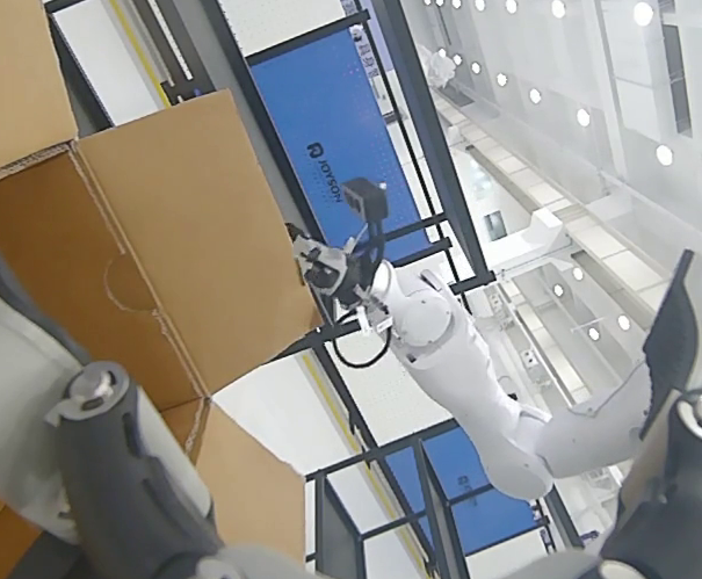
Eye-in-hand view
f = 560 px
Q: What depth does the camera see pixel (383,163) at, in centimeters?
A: 298 cm
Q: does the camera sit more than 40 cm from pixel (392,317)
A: Yes
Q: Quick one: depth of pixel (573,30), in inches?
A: 242 in
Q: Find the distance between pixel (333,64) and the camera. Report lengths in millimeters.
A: 2762 mm
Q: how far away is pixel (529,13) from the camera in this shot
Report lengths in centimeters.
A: 665 cm
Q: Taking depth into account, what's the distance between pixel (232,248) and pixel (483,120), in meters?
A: 8.21 m
